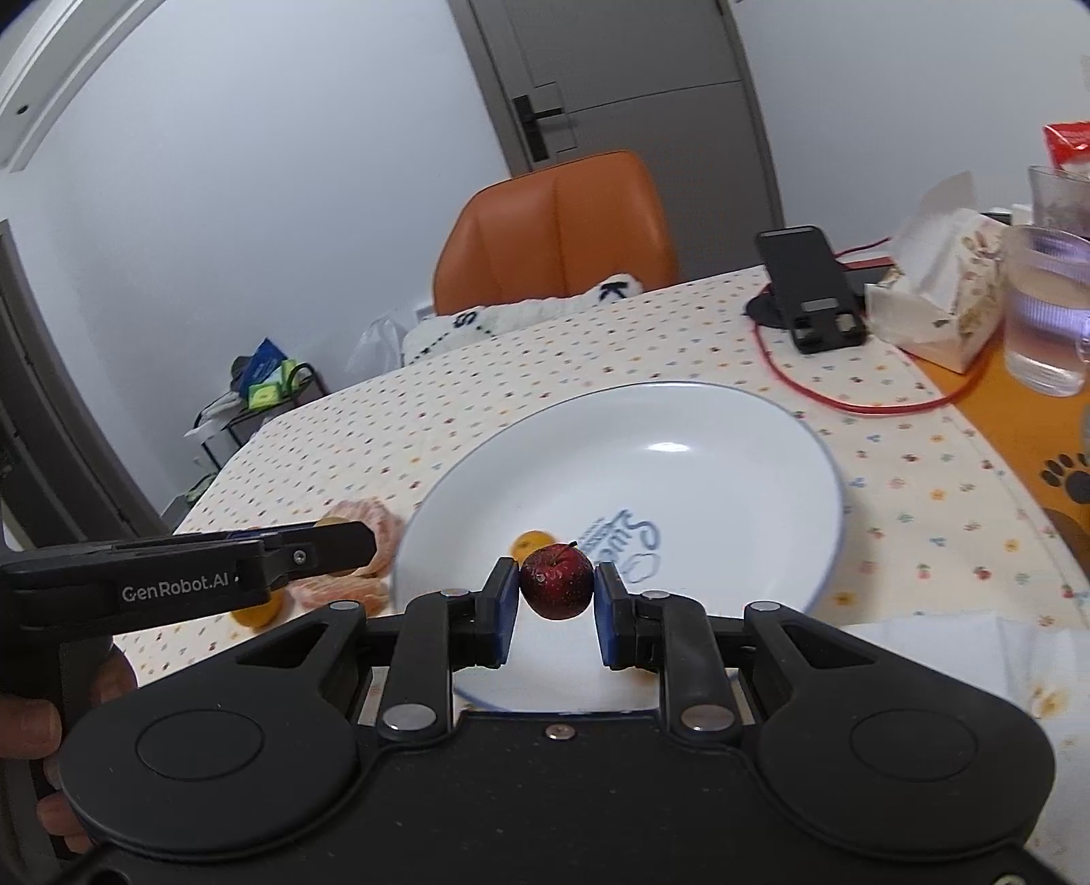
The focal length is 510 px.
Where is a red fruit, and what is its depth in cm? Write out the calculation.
Position in the image: (554, 576)
Opposite edges: (556, 544), (556, 619)
Size in the image = 619 - 544 = 75 px
True size ≈ 2.1 cm
Distance = focal length · true size / size in the image = 510 · 2.1 / 75 = 14.3 cm
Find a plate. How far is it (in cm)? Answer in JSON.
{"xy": [709, 495], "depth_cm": 24.8}
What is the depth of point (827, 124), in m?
1.00
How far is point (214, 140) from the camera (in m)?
1.34
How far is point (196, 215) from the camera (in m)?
1.50
